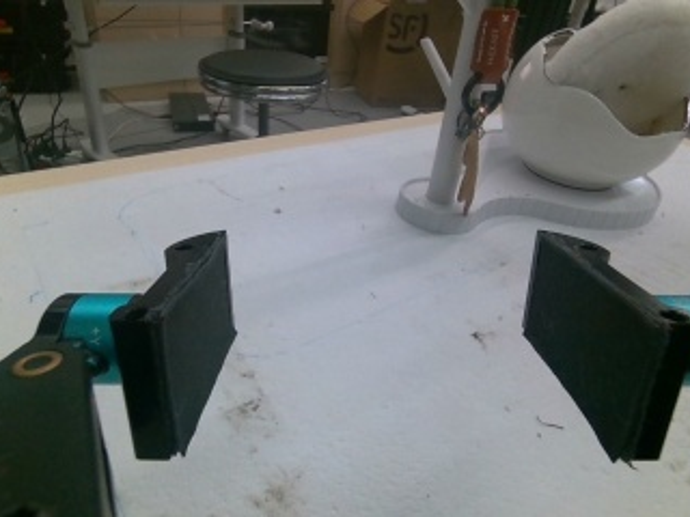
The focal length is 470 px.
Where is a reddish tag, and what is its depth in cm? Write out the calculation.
Location: (494, 70)
Opposite edges: (475, 40), (509, 47)
Apparent size = √((509 - 475)² + (47 - 40)²) = 35 px
Actual size ≈ 1.9 cm
Depth = focal length · actual size / apparent size = 470 · 1.9 / 35 = 25.5 cm
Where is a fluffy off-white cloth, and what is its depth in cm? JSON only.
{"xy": [639, 59], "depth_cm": 31.4}
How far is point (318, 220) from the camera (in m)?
0.315
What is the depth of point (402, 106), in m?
2.686
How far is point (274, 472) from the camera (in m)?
0.166
